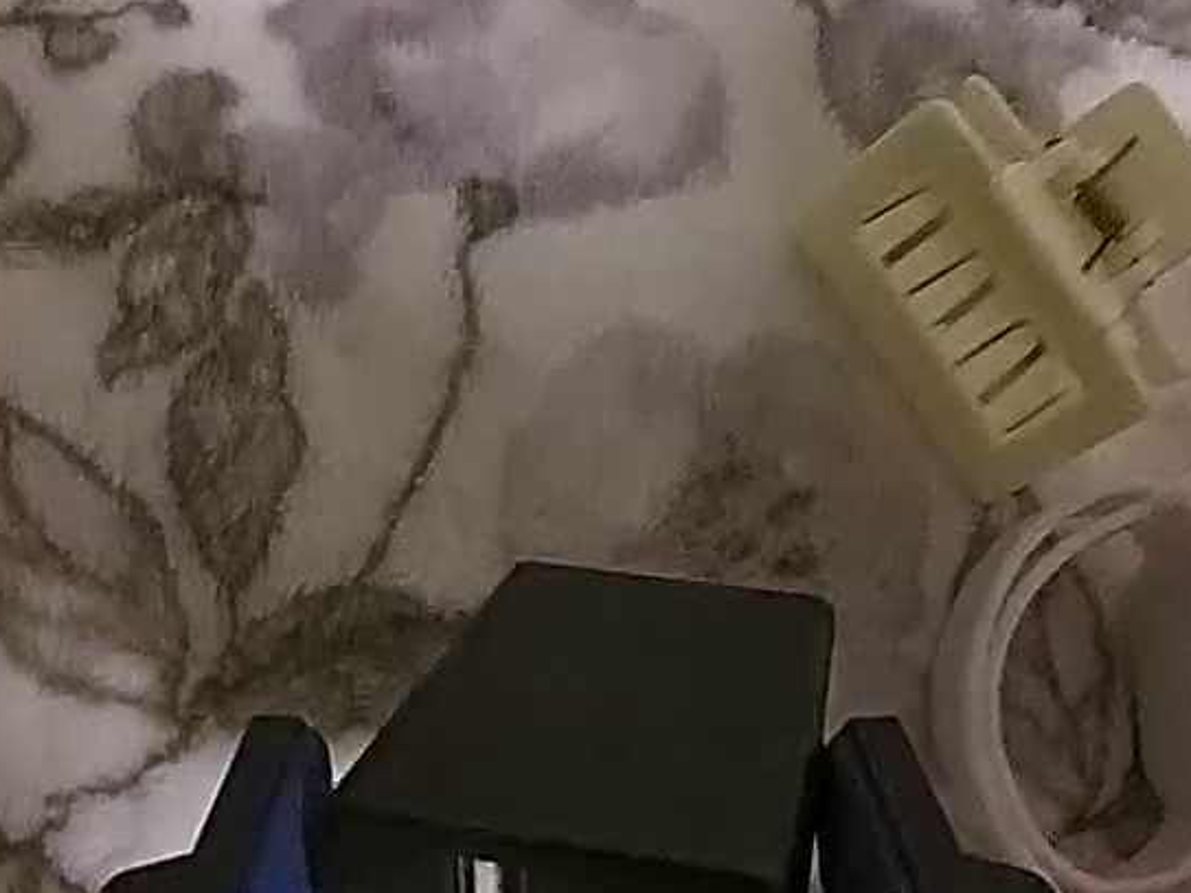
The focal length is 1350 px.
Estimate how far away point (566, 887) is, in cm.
10.4
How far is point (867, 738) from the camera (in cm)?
11.3
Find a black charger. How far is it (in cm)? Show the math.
Position in the image: (586, 856)
Edge pixels: (325, 805), (809, 862)
Apparent span = √((809 - 325)² + (862 - 805)²) = 487 px
Physical span ≈ 4.0 cm
Distance = focal length × physical span / apparent span = 1350 × 4.0 / 487 = 11.1 cm
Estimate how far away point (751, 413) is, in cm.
18.4
